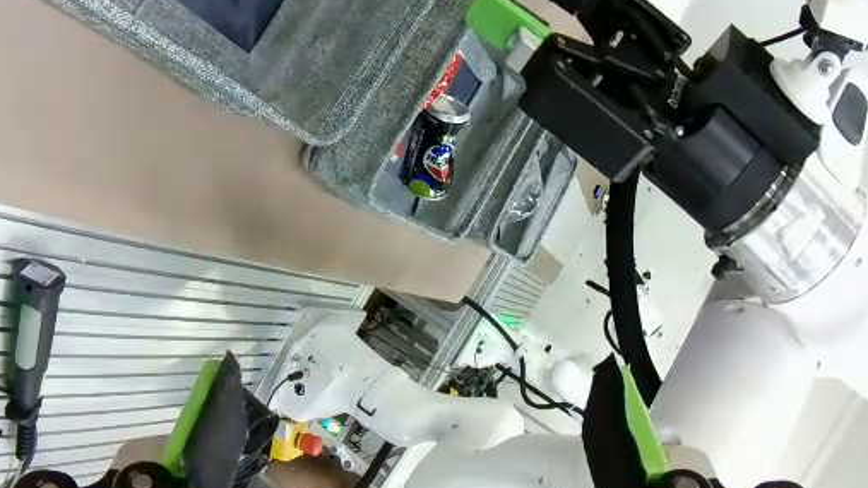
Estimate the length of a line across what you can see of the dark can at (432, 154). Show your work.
Real size ≈ 12.0 cm
Edge pixels: (421, 198), (448, 97)
Apparent size = √((448 − 421)² + (198 − 97)²) = 105 px
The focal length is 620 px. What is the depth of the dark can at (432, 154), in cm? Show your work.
Distance from the camera = focal length × real size ÷ apparent size = 620 × 12.0 ÷ 105 = 70.9 cm
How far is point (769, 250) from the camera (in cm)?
27.0
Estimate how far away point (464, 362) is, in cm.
213.8
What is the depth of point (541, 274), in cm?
267.9
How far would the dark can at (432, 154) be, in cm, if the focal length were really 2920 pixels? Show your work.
Distance from the camera = focal length × real size ÷ apparent size = 2920 × 12.0 ÷ 105 = 333.7 cm
